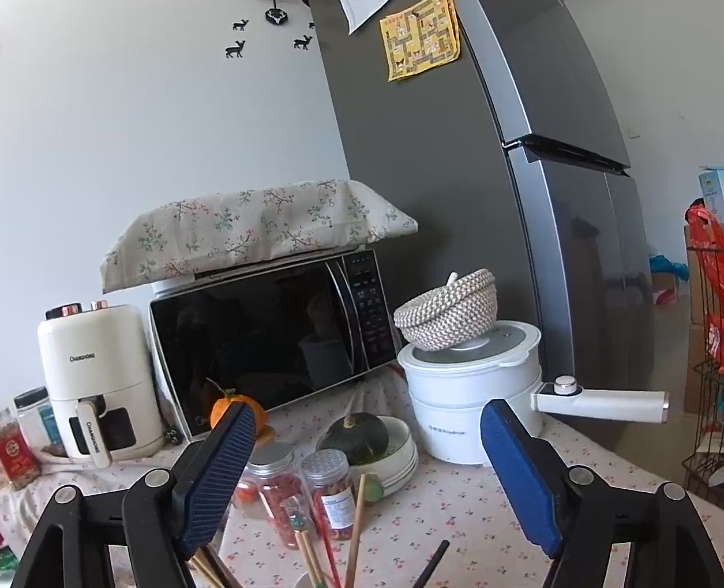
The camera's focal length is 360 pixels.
d_depth(the spot at (x=516, y=41), the spot at (x=229, y=422)) - 475 millimeters
the spot at (x=442, y=175) range from camera - 756 millimeters
distant one of the spot at (x=457, y=457), the spot at (x=337, y=158) - The spot at (x=337, y=158)
more distant of the spot at (x=435, y=32) / the spot at (x=137, y=47) - The spot at (x=137, y=47)
